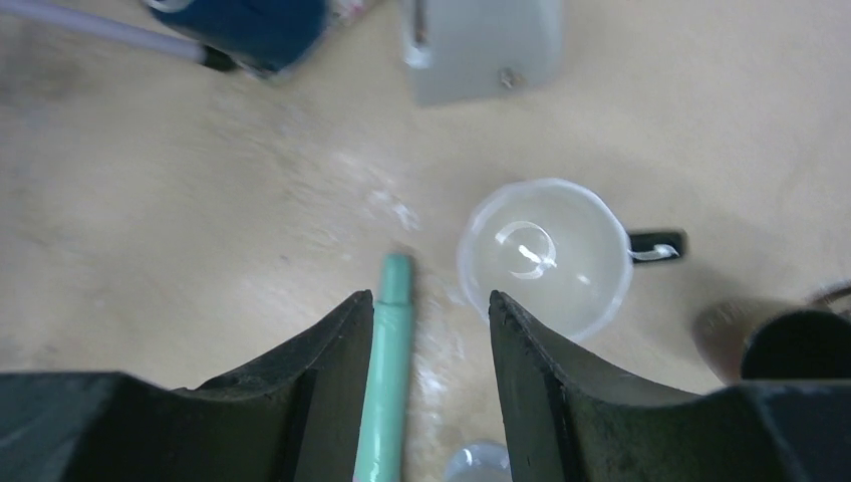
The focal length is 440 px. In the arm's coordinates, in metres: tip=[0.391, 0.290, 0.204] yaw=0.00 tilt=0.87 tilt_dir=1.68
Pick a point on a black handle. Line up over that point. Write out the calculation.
Black handle: at (657, 245)
Going straight down, the gripper lands at: (461, 293)
Error right in the picture ≈ 0.108 m
Error up in the picture ≈ 0.031 m
Picture right, in the arm's axes = (cos(yaw), sin(yaw)) = (cos(0.00), sin(0.00)) = (1.000, 0.000)
Picture up, in the arm's axes = (-sin(yaw), cos(yaw)) = (0.000, 1.000)
Move = error right · picture right + error up · picture up = 0.108 · (1.000, 0.000) + 0.031 · (0.000, 1.000) = (0.108, 0.031) m
Target = tip + move = (0.391, 0.290) + (0.108, 0.031) = (0.499, 0.321) m
Length of the move = √(0.108² + 0.031²) = 0.112 m
Lined up already (within 0.02 m)? 0.112 ≥ 0.02, so no
